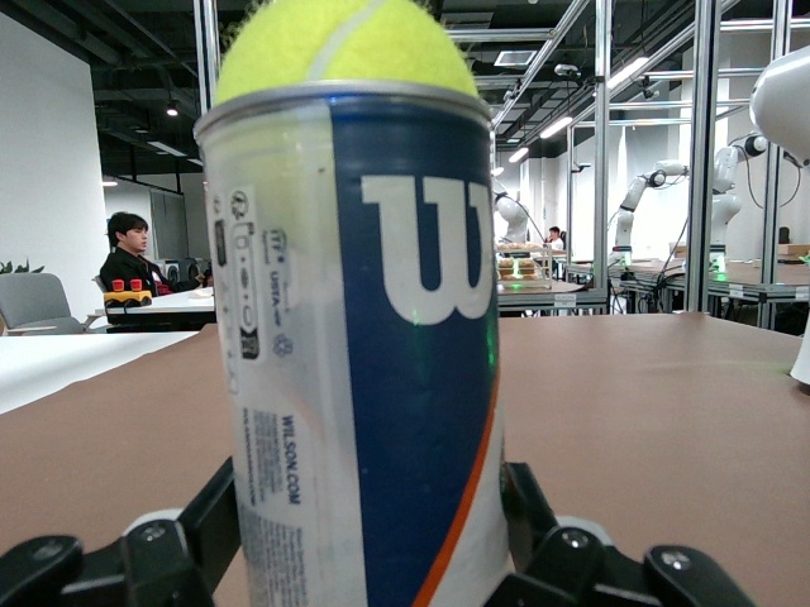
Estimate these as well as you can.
end-effector offset to the tennis ball located at (x=296, y=41):
1cm to the left, 12cm up, 6cm back.
fingertips → the white logo located at (x=423, y=306):
9cm.
gripper-frame offset to the can located at (x=349, y=190):
0cm to the left, 9cm up, 6cm back.
